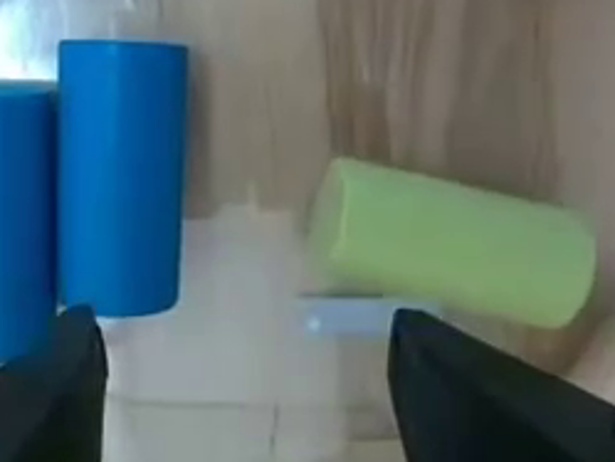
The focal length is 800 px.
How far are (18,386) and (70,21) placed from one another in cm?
13.2

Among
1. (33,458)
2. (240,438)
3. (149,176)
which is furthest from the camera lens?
(240,438)

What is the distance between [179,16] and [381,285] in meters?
0.084

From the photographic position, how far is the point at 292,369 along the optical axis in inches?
8.64

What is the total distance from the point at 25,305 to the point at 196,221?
50mm

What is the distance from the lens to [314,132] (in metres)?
0.205

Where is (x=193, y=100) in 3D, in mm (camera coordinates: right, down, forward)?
(-29, -33, 197)

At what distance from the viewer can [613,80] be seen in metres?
0.215

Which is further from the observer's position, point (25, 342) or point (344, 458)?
point (344, 458)

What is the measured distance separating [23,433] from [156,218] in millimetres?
111

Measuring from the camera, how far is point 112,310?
0.176 metres

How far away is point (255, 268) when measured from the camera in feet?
0.692

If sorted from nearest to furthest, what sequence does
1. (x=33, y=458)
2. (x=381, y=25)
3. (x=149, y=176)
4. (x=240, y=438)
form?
(x=33, y=458) < (x=149, y=176) < (x=381, y=25) < (x=240, y=438)

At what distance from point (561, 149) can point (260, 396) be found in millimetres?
102

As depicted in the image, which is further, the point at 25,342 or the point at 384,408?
the point at 384,408

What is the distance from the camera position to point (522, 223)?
0.205 meters

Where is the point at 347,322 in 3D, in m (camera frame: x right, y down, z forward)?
(0.009, 0.024, 0.218)

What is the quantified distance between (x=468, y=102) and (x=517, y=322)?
2.36 inches

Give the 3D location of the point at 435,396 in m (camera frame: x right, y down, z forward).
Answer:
(0.014, 0.019, 0.095)

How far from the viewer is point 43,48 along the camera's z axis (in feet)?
0.617

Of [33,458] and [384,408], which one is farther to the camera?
[384,408]

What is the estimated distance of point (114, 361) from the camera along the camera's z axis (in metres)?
0.211

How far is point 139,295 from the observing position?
0.178 m
